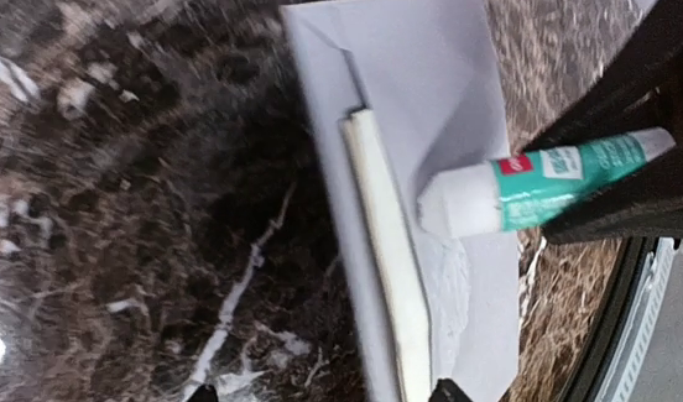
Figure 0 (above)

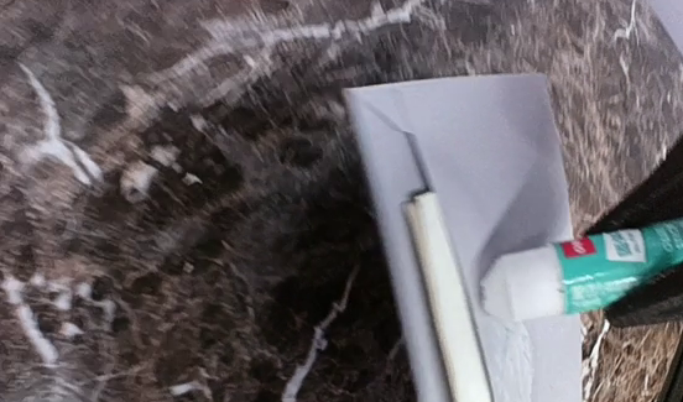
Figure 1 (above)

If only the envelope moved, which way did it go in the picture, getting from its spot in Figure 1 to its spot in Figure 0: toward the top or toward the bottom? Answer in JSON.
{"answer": "toward the top"}
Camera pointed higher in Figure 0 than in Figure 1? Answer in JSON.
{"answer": "no"}
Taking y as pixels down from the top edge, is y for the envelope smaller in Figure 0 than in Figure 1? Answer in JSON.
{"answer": "yes"}
